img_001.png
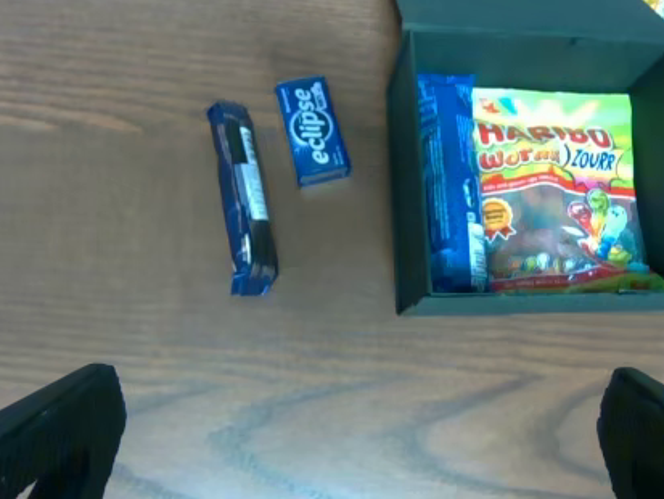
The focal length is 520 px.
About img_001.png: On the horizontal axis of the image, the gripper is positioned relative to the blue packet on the left.
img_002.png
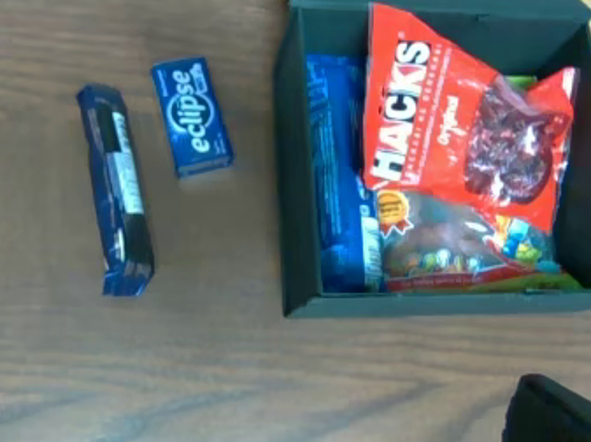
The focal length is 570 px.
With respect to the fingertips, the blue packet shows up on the left side of the frame.
